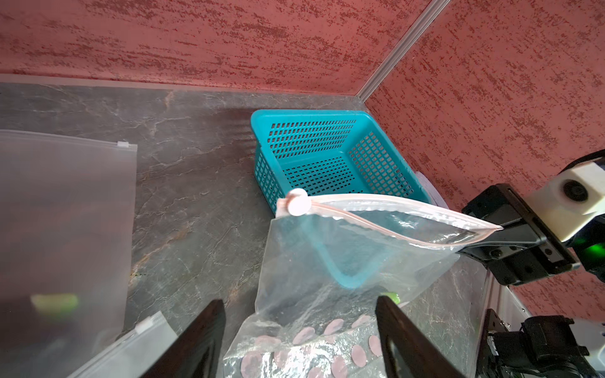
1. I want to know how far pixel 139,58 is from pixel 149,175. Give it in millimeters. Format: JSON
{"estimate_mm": 202}
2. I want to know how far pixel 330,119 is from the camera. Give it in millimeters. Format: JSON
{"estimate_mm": 431}
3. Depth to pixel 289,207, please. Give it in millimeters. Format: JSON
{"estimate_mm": 129}
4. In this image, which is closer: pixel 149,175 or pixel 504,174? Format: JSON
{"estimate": "pixel 149,175"}
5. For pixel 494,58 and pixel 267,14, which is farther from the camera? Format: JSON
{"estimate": "pixel 494,58"}
